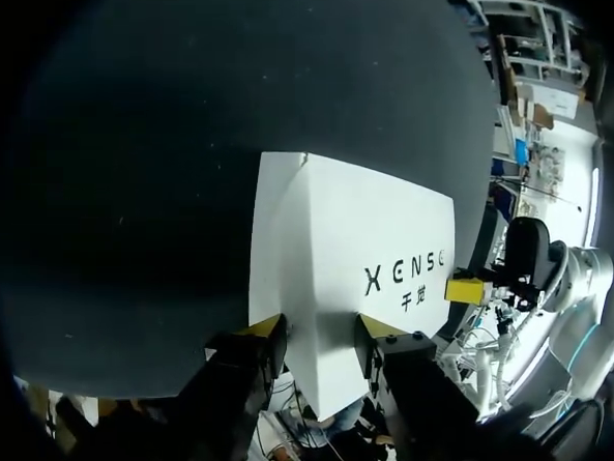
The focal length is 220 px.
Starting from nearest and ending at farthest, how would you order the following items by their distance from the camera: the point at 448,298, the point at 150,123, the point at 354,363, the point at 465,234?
the point at 150,123
the point at 354,363
the point at 448,298
the point at 465,234

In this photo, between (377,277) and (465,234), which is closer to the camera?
(377,277)

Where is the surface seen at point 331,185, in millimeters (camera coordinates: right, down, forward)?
(12, -21, 102)

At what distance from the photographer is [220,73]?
0.315 ft

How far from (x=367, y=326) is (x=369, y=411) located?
3.158 metres

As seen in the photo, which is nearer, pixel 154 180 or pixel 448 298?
pixel 154 180

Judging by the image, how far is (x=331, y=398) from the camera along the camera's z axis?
102 mm

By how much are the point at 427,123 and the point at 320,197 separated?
0.214m

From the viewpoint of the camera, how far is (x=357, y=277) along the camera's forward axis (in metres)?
0.113

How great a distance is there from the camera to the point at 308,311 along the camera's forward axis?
9.7cm

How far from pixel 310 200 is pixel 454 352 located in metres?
1.988

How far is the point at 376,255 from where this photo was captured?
12.1 cm

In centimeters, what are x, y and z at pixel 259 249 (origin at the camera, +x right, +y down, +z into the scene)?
(-2.8, 1.1, 12.7)

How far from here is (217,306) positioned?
13.8 centimetres

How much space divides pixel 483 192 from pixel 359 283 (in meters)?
0.559

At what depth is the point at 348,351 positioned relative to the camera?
0.348ft

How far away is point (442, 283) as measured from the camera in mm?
188

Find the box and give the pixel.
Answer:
[344,243]
